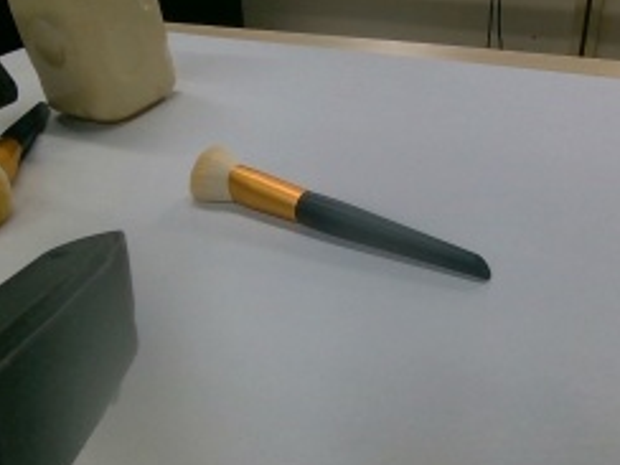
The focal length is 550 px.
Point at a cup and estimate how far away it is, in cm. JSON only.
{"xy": [82, 1], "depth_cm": 36.2}
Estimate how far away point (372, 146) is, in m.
0.35
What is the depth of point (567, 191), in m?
0.29
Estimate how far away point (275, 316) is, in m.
0.23
